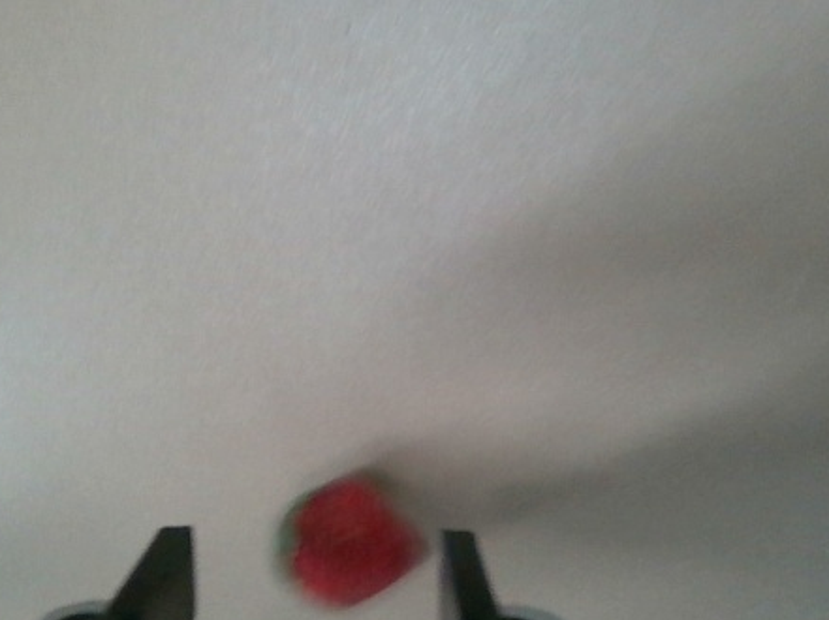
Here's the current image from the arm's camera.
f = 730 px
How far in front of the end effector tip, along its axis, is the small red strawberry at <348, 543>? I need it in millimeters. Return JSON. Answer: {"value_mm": 32}
